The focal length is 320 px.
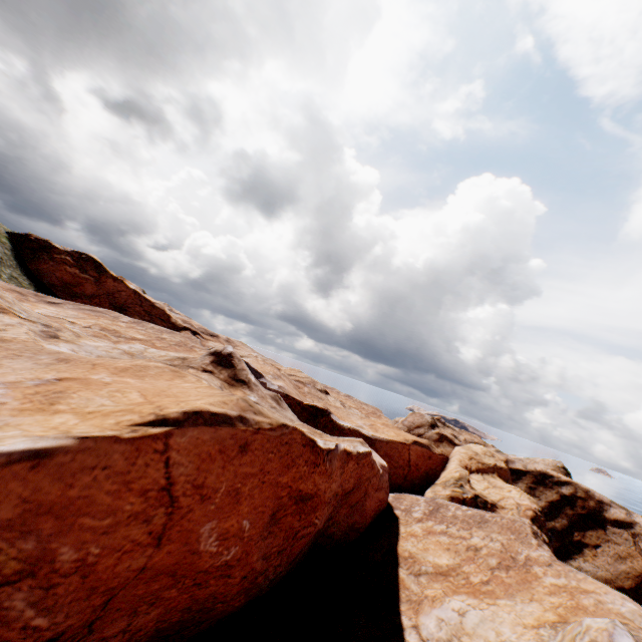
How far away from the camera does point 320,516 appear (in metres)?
14.9

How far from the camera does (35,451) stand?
19.9ft

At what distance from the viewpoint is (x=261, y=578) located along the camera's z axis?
12945mm

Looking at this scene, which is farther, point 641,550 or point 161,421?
point 641,550

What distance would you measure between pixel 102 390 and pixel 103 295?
43.6 meters

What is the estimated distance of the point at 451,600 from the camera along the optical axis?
1540cm

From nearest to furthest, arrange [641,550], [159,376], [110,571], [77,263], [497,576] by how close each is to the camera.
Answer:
[110,571] < [159,376] < [497,576] < [641,550] < [77,263]

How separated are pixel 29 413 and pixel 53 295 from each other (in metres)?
45.2

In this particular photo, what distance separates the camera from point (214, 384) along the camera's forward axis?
15.4 metres

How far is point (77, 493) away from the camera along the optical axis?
660 cm

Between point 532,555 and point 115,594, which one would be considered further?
point 532,555

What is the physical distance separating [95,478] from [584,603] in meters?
20.6

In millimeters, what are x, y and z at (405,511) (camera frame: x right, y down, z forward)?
(5995, 13445, 22703)

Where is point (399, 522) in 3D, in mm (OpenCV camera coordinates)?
(5320, 13589, 21688)

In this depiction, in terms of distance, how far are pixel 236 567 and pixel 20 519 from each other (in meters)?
7.16

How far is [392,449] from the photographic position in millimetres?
33531

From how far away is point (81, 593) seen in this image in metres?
7.25

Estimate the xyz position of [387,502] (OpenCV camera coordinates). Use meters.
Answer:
(4.73, 12.83, 22.75)

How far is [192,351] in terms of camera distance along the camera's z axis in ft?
106

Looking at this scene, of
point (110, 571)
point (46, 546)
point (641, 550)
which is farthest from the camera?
point (641, 550)

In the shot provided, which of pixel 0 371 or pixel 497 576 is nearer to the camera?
pixel 0 371

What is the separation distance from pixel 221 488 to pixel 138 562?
2.42 m

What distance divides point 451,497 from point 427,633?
16476 millimetres
